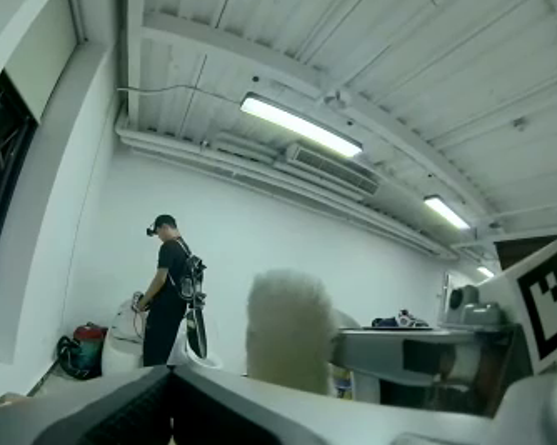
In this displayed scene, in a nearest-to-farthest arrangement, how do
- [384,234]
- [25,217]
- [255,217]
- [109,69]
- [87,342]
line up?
[25,217], [109,69], [87,342], [255,217], [384,234]

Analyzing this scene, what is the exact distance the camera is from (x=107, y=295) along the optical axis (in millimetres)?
2234

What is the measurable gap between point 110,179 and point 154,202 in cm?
60.6

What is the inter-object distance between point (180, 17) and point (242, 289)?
115.36 inches

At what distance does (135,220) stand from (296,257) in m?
2.261

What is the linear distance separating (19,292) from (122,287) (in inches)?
64.32

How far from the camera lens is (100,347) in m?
1.878

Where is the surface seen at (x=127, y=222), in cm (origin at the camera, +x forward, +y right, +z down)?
(251.3, -169.3, -2.8)

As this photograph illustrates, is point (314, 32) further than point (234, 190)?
No

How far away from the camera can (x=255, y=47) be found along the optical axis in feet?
5.850

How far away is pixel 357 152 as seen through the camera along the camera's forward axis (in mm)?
2528

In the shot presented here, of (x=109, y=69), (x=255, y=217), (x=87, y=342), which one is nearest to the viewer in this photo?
(x=109, y=69)

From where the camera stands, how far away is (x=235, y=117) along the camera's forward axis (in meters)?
2.716

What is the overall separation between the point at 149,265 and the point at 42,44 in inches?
93.23

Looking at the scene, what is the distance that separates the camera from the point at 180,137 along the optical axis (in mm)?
3075

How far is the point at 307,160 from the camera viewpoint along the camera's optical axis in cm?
311.5

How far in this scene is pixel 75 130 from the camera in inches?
45.95

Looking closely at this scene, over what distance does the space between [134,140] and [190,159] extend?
27.33 inches

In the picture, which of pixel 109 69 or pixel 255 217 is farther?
pixel 255 217

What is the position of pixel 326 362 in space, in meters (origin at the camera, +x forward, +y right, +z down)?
(0.169, 0.038, 0.095)

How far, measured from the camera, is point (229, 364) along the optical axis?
9.528ft

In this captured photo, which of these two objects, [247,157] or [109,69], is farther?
[247,157]

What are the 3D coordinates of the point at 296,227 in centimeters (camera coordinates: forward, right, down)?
(381.1, 25.5, 7.0)
